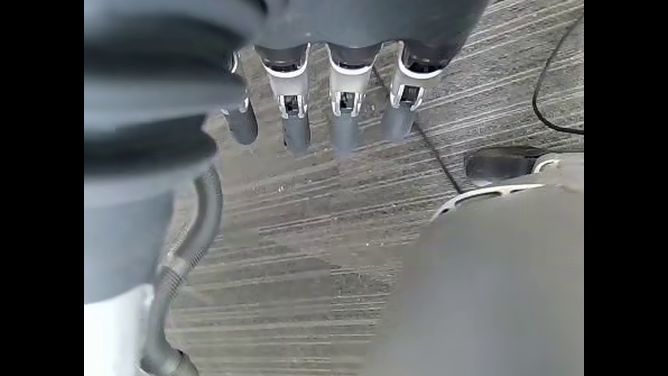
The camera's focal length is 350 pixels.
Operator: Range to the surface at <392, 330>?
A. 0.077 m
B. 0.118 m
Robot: B.
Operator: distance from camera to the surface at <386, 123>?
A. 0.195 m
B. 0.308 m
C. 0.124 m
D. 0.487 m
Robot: A.
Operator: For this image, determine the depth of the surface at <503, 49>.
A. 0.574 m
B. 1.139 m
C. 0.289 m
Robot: A.
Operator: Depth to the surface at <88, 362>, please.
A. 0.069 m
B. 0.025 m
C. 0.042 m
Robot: A.
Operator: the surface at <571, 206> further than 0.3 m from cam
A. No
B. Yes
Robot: A.
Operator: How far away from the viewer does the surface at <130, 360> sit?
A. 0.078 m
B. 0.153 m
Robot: A.
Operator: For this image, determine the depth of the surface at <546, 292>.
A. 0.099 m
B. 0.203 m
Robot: A.
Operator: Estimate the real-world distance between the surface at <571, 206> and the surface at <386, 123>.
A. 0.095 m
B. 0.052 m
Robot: A.
